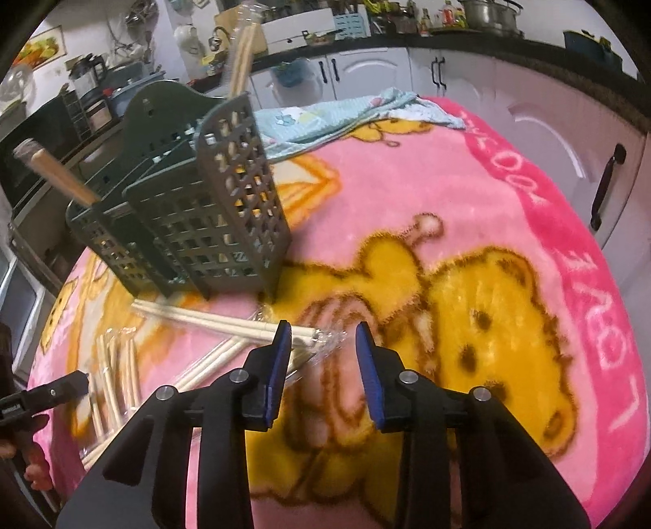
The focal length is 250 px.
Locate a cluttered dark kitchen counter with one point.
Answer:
(366, 41)

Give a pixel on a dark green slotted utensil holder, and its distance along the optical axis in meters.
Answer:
(195, 212), 0.117 meters

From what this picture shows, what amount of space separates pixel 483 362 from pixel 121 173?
33.0cm

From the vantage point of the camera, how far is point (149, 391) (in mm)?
136

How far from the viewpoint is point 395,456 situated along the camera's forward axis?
0.092 metres

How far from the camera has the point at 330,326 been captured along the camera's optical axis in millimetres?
148

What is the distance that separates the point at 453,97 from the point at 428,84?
0.284 meters

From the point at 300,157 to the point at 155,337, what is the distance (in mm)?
270

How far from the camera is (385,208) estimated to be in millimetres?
204

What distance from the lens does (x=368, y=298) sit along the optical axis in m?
0.155

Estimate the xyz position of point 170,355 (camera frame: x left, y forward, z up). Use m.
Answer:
(0.115, 0.154, -0.066)

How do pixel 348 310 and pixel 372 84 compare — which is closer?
pixel 348 310

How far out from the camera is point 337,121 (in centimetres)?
33.2

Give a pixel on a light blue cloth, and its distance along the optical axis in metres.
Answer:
(346, 109), 0.358 metres

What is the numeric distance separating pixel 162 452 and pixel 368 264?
0.158 meters

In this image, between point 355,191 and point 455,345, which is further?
point 355,191

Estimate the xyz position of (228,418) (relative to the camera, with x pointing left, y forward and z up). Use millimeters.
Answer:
(27, 57, -43)

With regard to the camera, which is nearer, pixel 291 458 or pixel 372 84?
pixel 291 458

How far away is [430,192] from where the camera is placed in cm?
20.5

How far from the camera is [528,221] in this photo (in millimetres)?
158

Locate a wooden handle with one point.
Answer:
[56,174]
